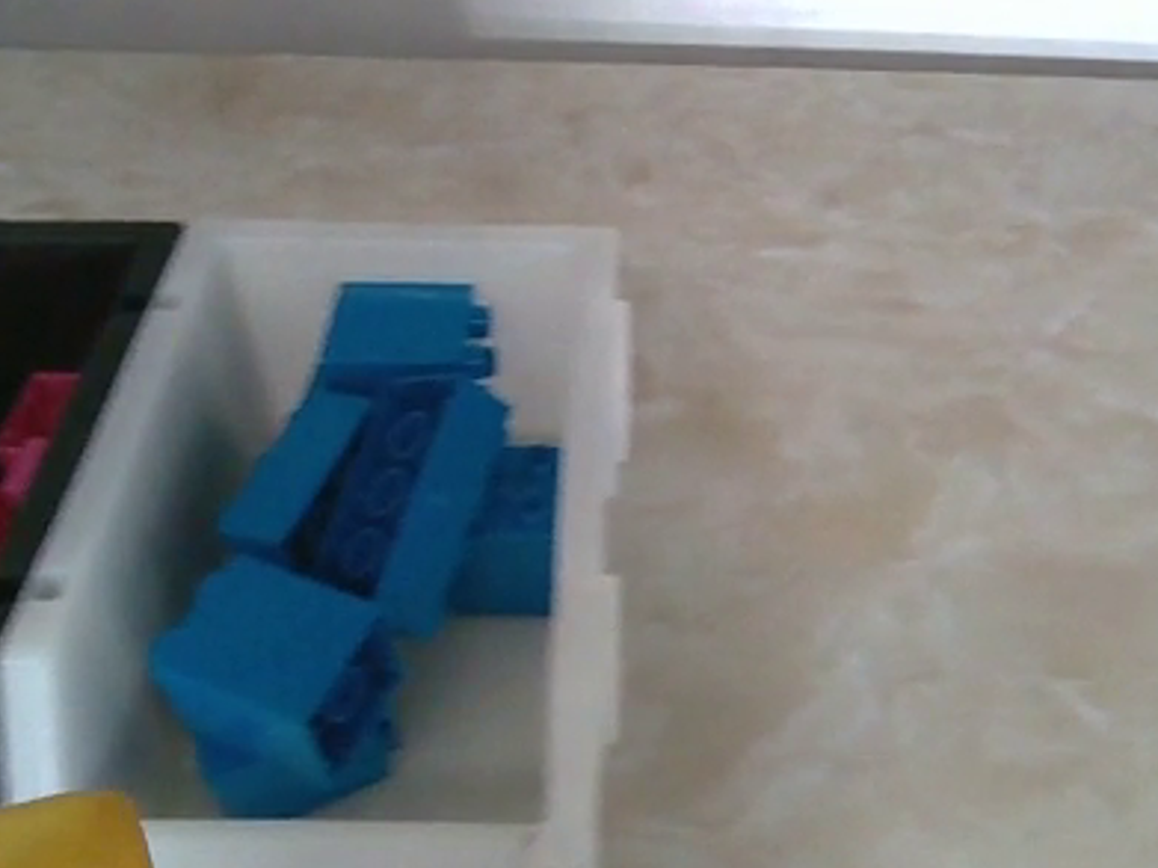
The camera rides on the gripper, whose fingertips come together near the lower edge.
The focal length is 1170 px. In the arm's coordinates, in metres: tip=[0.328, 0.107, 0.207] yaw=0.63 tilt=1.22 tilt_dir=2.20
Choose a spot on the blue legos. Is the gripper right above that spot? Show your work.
Blue legos: at (347, 549)
Going straight down, the gripper lands: below the image
Error right in the image ≈ -0.088 m
Error up in the image ≈ 0.135 m
Image right, in the arm's axes = (cos(yaw), sin(yaw)) = (cos(0.63), sin(0.63)) = (0.808, 0.589)
Image up, in the arm's axes = (-sin(yaw), cos(yaw)) = (-0.589, 0.808)
Move = error right × image right + error up × image up = -0.088 × (0.808, 0.589) + 0.135 × (-0.589, 0.808) = (-0.151, 0.057) m
Goal = tip + move = (0.328, 0.107) + (-0.151, 0.057) = (0.177, 0.164) m
Length of the move = √((-0.151)² + 0.057²) = 0.161 m
Lined up (within 0.02 m)? 0.161 ≥ 0.02, so no
